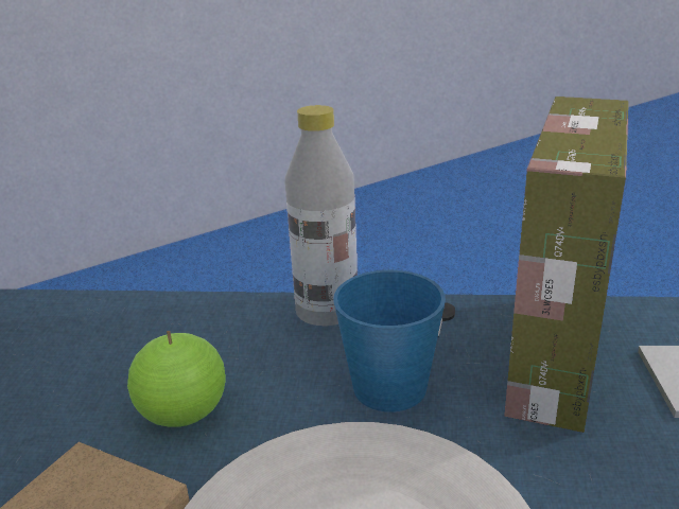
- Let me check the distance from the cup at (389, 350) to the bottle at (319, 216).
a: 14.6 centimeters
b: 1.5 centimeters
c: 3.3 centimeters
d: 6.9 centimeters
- a
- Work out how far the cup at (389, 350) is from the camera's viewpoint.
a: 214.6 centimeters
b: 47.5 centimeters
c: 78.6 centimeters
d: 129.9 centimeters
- b
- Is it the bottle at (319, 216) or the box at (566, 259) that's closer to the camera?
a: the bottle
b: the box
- b
